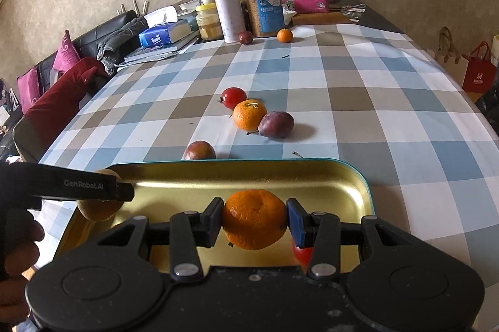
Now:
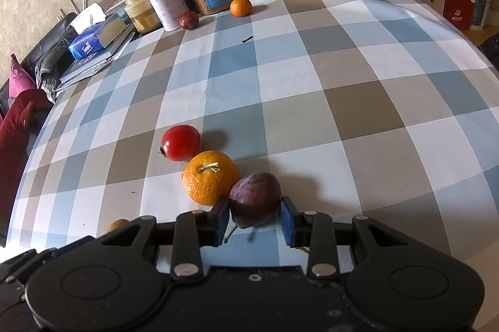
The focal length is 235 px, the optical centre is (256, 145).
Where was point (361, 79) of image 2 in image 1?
[354, 85]
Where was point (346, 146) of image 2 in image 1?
[334, 113]
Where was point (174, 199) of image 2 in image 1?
[221, 128]
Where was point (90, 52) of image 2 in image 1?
[158, 44]
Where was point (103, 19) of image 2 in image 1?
[175, 20]
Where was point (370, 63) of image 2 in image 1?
[362, 78]
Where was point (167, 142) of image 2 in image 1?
[226, 95]
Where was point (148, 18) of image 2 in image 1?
[212, 29]
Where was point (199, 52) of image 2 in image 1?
[250, 58]
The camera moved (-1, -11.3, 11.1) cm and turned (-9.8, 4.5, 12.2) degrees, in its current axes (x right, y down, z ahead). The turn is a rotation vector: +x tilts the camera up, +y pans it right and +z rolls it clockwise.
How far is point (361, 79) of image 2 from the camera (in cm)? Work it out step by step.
Same point in image 1: (354, 85)
Lens distortion: too large to triangulate
Depth ~ 22.0 cm
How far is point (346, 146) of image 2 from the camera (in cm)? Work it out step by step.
Same point in image 1: (334, 113)
Lens distortion: too large to triangulate
Depth ~ 18.4 cm
